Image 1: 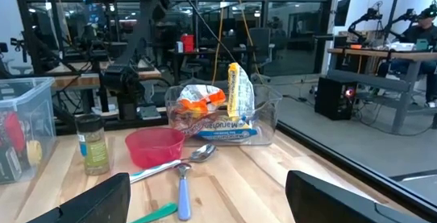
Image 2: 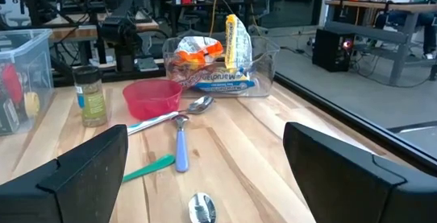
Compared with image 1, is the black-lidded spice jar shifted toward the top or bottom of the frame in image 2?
top

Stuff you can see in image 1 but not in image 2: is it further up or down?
up

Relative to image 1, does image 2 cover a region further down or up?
down

